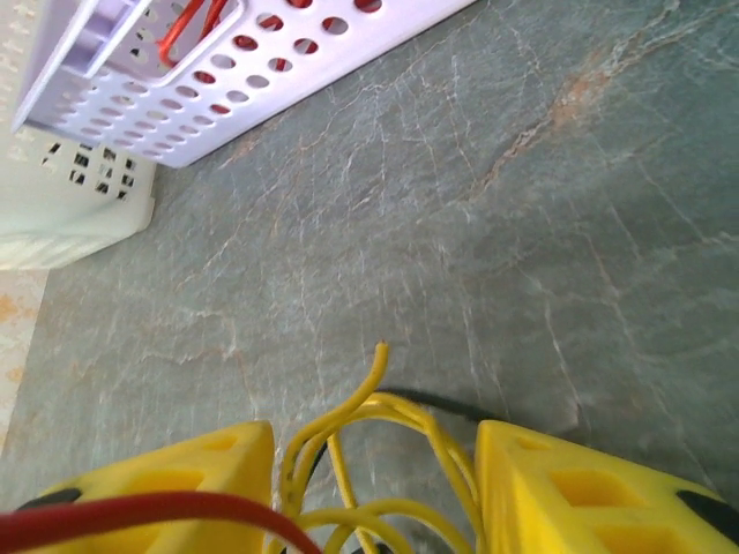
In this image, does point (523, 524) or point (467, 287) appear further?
point (467, 287)

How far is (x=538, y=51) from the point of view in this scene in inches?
4.69

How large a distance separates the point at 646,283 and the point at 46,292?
1.757 feet

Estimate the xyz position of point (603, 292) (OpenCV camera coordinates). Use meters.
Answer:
(0.048, 0.004, 0.095)

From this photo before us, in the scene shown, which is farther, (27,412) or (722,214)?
(27,412)

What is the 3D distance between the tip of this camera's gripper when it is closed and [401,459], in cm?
3.1

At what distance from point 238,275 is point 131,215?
0.408ft

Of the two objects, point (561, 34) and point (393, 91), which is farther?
point (393, 91)

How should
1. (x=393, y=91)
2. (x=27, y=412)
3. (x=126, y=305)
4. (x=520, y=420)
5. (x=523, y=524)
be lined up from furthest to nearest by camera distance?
(x=27, y=412)
(x=126, y=305)
(x=393, y=91)
(x=520, y=420)
(x=523, y=524)

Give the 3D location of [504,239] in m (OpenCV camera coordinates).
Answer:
(0.033, -0.009, 0.114)

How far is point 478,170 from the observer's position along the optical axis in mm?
124

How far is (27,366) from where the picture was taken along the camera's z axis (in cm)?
44.4

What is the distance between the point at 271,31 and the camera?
5.89 inches

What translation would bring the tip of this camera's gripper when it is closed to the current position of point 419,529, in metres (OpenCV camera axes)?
(0.011, 0.028, 0.018)

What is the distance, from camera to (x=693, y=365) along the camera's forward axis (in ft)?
0.27

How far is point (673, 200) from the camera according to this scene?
0.09m

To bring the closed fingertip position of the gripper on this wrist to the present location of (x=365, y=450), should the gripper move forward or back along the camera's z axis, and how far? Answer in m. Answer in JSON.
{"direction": "forward", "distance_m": 0.035}

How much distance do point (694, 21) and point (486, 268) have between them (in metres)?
0.07

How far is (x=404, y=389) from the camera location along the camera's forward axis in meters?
0.12

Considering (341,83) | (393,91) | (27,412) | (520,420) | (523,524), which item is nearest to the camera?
(523,524)

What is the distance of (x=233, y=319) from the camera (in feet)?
0.64

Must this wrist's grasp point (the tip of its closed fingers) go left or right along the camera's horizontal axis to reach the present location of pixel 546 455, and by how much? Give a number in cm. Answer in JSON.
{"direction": "right", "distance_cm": 2.8}

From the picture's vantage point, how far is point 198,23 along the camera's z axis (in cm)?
15.2

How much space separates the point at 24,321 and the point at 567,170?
0.62 meters

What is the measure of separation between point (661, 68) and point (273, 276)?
0.14m

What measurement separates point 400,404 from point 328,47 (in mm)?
121

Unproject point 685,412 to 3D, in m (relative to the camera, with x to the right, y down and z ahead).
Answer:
(0.056, 0.025, 0.081)
